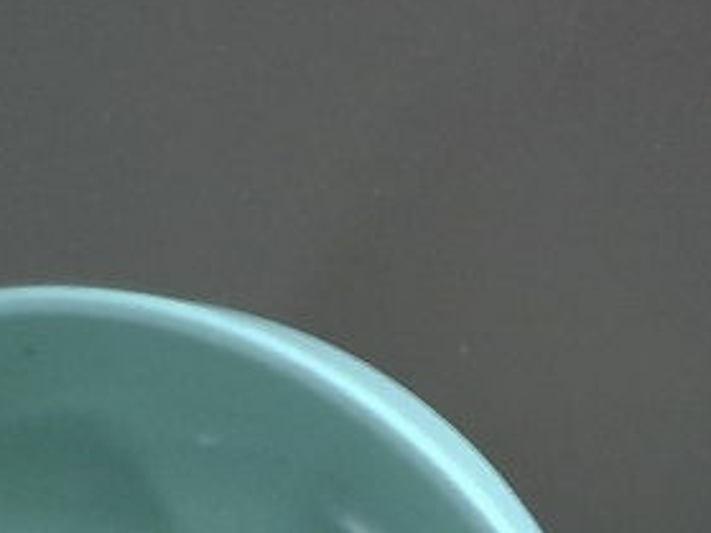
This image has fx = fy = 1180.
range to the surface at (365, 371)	197 millimeters
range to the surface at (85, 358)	192 millimeters
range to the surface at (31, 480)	198 millimeters
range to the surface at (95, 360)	192 millimeters
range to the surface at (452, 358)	216 millimeters
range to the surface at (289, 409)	190 millimeters
